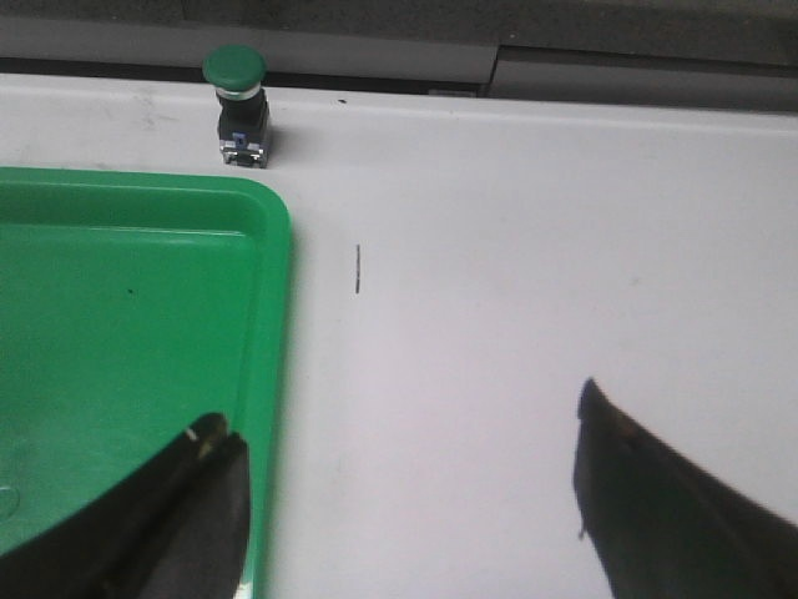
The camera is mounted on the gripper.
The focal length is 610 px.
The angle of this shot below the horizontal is 59 deg.
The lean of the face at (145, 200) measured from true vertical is 19 deg.
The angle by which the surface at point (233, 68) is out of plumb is 85 deg.
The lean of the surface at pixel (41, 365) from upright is 90 deg.
